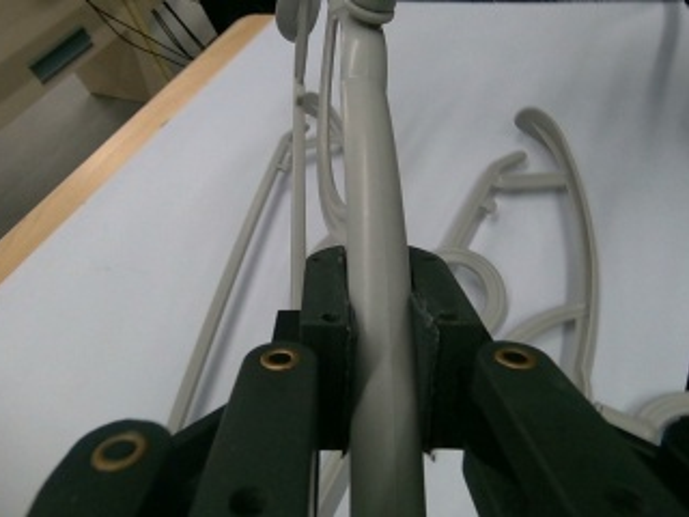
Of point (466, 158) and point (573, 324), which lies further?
point (466, 158)

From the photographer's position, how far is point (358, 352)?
0.089 meters

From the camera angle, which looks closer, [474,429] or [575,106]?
[474,429]

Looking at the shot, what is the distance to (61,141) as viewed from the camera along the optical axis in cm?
175.0

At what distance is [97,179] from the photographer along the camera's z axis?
0.498 metres

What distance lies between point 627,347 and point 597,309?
0.025 meters

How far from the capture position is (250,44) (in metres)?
0.576

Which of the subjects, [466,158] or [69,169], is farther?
[69,169]

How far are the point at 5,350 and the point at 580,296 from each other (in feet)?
1.374

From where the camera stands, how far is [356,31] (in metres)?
0.156

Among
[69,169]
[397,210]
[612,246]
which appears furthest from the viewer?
[69,169]

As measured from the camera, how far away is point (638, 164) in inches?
13.05

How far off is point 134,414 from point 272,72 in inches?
15.35

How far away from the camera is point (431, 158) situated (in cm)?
38.4

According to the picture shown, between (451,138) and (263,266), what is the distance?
18.7 centimetres

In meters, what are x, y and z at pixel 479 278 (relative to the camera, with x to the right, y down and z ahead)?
(0.086, 0.013, 0.303)

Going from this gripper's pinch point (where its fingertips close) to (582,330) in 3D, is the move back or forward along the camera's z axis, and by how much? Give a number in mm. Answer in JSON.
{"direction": "forward", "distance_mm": 154}

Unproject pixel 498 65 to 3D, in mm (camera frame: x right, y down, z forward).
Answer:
(141, -178, 436)

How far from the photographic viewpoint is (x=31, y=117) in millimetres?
1921

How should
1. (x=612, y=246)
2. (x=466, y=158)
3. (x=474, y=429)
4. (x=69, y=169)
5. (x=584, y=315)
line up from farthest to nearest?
(x=69, y=169)
(x=466, y=158)
(x=612, y=246)
(x=584, y=315)
(x=474, y=429)

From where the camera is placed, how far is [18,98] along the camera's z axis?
1275mm

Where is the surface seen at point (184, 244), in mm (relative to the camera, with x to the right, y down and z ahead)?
(-135, -12, 386)

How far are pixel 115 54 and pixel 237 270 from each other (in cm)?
168.1

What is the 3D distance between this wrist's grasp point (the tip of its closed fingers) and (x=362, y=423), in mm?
38

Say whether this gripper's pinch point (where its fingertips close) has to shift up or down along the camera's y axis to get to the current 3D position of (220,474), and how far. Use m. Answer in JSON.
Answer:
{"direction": "down", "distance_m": 0.017}

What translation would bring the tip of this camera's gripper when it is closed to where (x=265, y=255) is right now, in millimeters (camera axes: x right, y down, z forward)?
(-66, -10, 246)

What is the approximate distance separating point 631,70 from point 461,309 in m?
0.409
